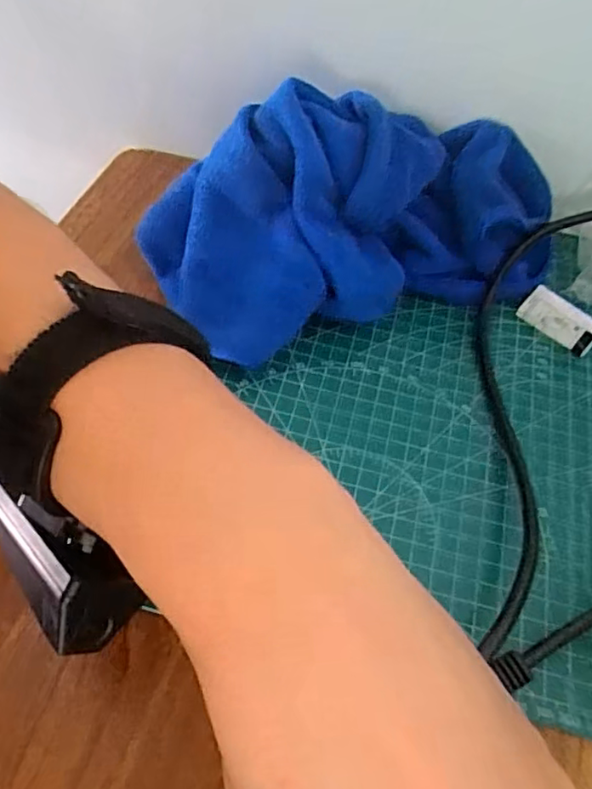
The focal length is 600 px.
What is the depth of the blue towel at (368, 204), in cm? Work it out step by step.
Edges: (145, 261), (528, 151)
True span: about 21.9 cm
Span in the image = sqrt((528 - 145)^2 + (261 - 151)^2) = 398 px
Depth = focal length * true span / span in the image = 600 * 21.9 / 398 = 33.0 cm
